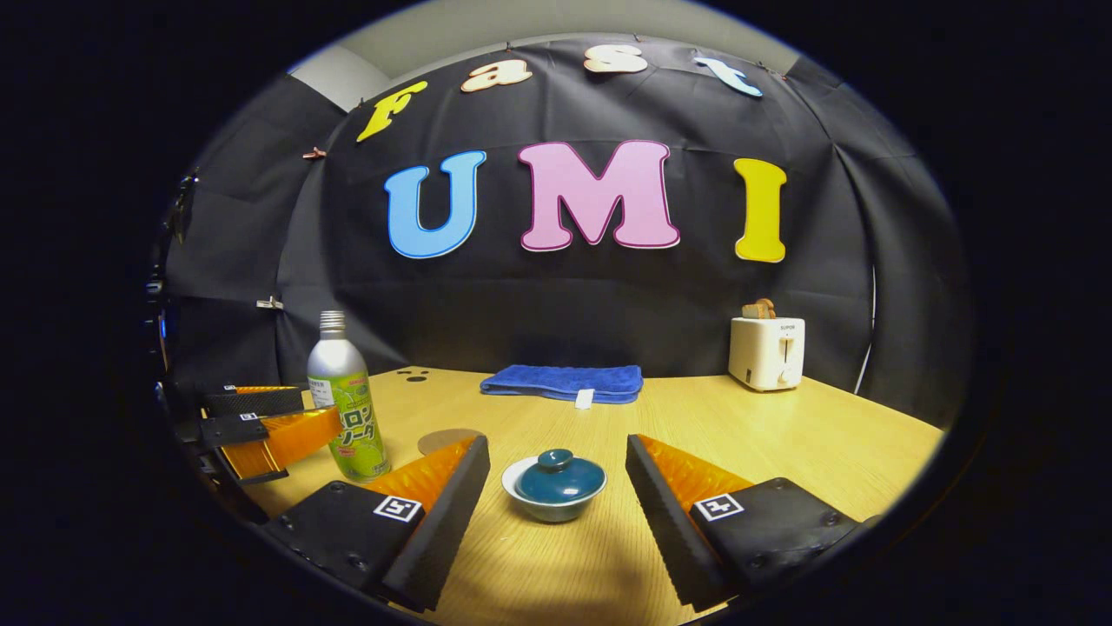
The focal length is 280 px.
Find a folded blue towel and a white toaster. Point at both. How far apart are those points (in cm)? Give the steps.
Folded blue towel: at (563, 382), depth ≈ 61.9 cm
White toaster: at (766, 352), depth ≈ 44.2 cm
Difference across the image ≈ 41.5 cm
Depth difference = 61.9 - 44.2 = 17.7 cm
Total distance = √(difference across the image² + depth difference²) = √(41.5² + 17.7²) = 45.1 cm
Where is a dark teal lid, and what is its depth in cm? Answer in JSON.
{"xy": [560, 476], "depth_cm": 17.7}
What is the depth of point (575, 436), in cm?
37.5
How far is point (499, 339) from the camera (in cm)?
75.0
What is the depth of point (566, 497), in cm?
16.2
